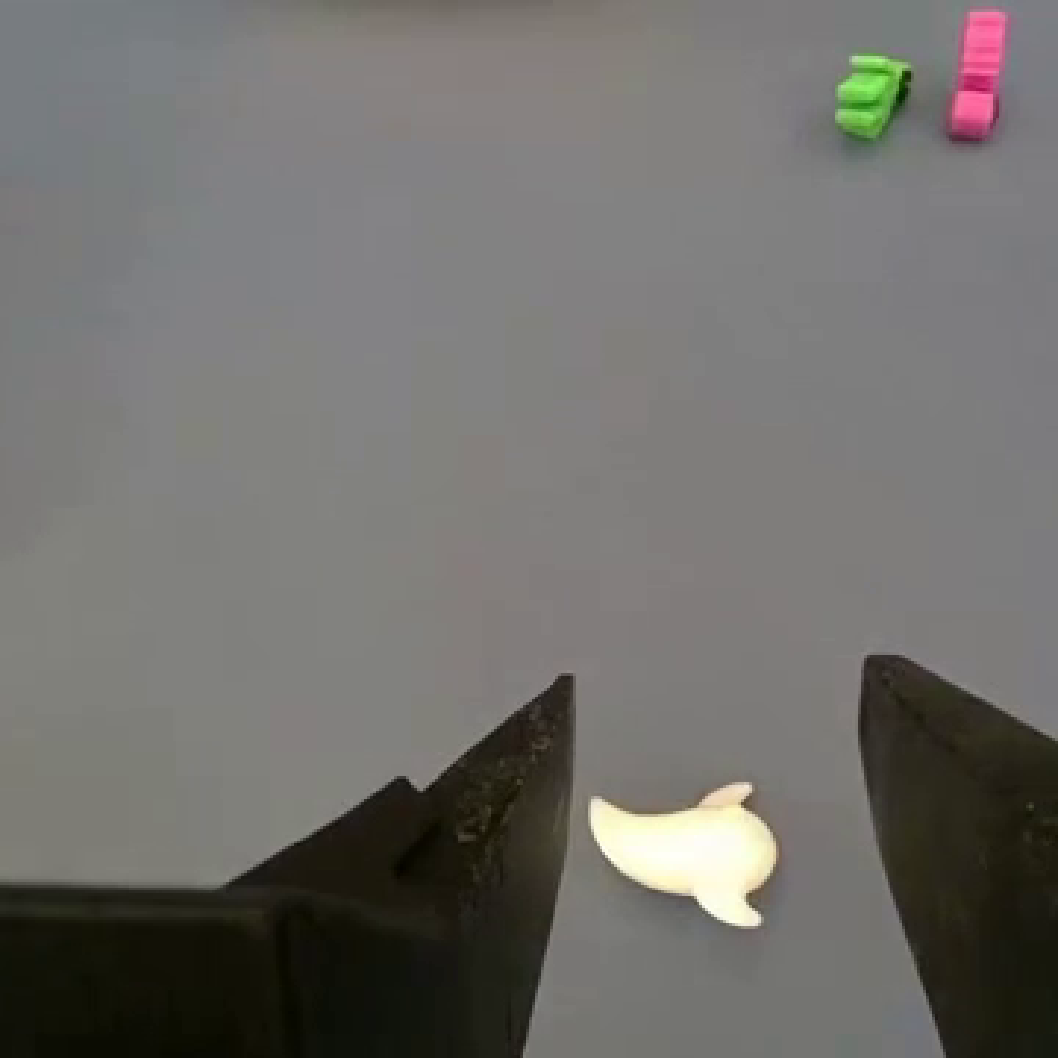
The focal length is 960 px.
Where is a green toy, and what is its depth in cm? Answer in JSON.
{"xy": [871, 95], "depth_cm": 25.3}
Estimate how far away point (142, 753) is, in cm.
17.6
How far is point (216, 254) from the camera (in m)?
0.257
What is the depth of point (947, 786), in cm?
8.0
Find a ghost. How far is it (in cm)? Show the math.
Pixel: (686, 853)
Endpoints: (614, 868), (777, 851)
Apparent size = √((777 - 614)² + (868 - 851)²) = 164 px
True size ≈ 2.6 cm
Distance from the camera = focal length × true size / apparent size = 960 × 2.6 / 164 = 15.2 cm
